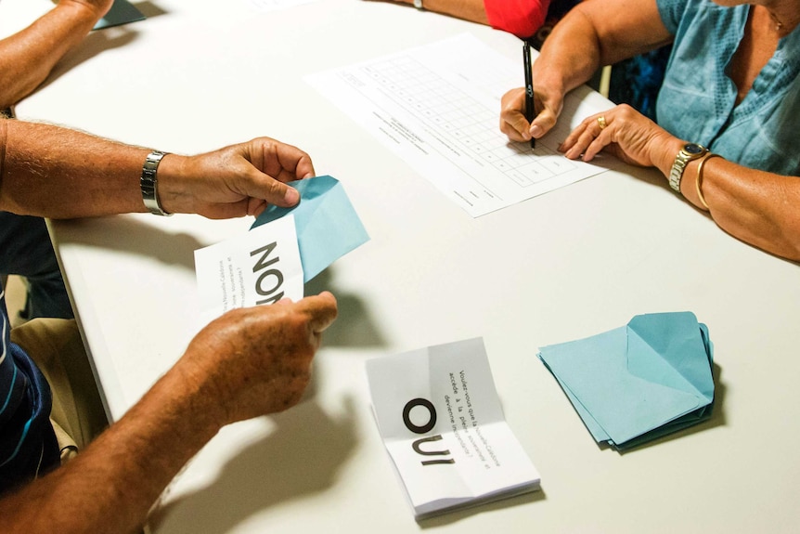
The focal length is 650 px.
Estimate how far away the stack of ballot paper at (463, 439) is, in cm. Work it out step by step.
Endpoints: (415, 350), (480, 502)
Actual span: about 17.1 cm
Span in the image = sqrt((480 - 415)^2 + (502 - 350)^2) = 165 px
Depth = focal length * actual span / span in the image = 650 * 17.1 / 165 = 67.4 cm
